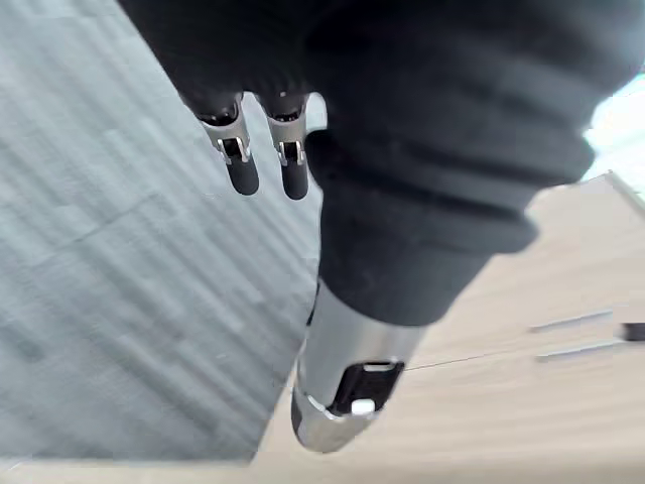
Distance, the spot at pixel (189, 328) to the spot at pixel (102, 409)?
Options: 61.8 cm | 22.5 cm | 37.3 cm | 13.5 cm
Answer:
22.5 cm
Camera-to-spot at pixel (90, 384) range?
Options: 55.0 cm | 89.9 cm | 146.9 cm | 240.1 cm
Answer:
55.0 cm
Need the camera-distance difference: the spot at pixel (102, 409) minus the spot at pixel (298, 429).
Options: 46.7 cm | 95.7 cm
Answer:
46.7 cm
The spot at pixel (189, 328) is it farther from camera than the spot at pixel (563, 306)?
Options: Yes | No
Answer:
Yes
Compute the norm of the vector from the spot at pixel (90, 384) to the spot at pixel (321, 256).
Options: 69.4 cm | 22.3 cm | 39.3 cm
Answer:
69.4 cm
